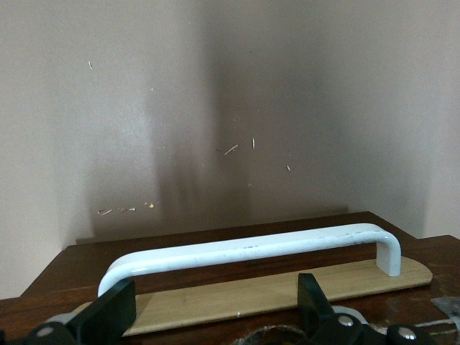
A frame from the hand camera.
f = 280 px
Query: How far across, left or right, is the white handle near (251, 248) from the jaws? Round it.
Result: Measured left/right from the fingertips, the white handle near (251, 248) sits 2 cm to the right.
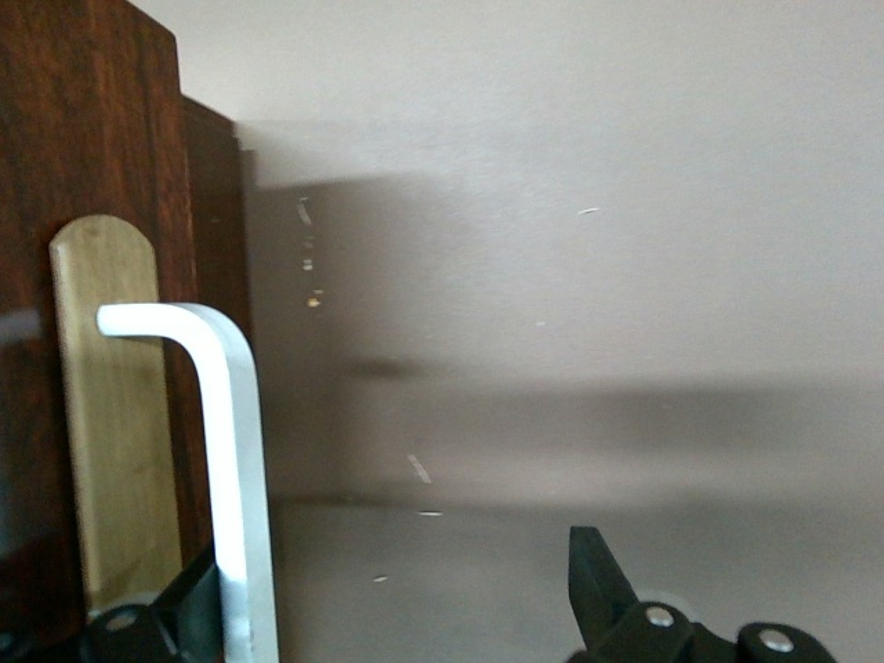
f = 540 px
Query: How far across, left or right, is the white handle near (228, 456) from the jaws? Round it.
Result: Measured left/right from the fingertips, the white handle near (228, 456) sits 4 cm to the left.
